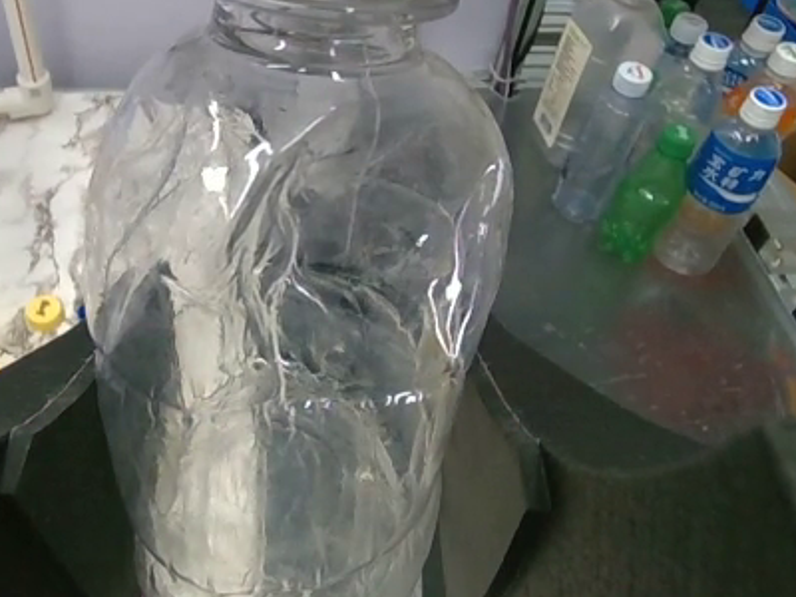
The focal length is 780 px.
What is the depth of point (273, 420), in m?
0.09
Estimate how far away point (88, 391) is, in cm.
9.1
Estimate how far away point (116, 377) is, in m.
0.09
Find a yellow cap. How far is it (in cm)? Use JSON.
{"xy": [42, 313], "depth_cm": 67.7}
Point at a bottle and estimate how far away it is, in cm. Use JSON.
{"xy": [299, 194], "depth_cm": 8.6}
